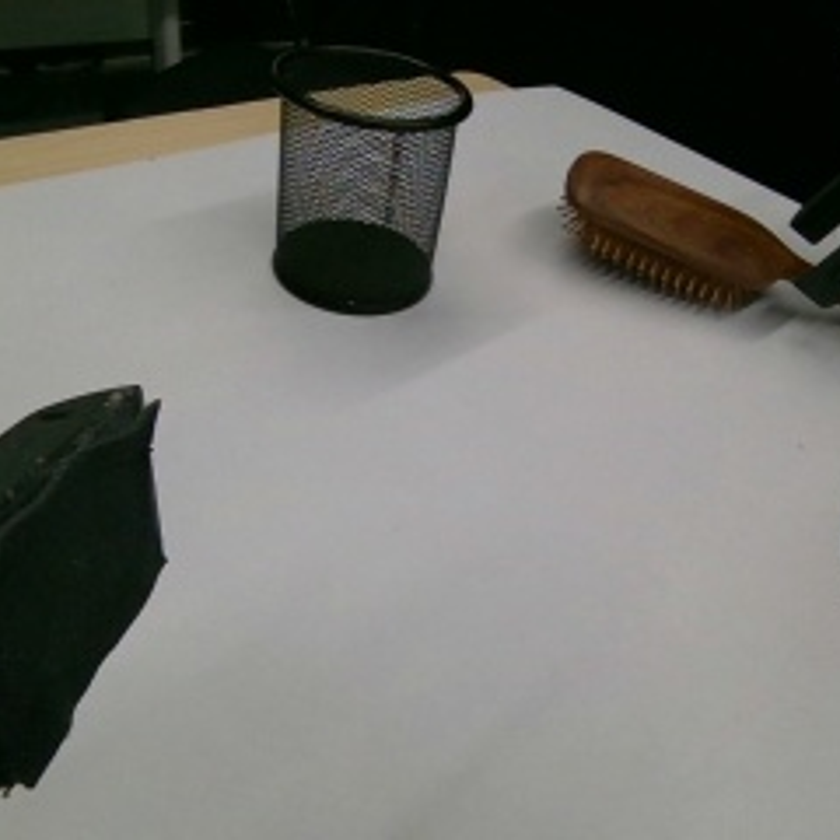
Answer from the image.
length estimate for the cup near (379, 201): 12.7 centimetres
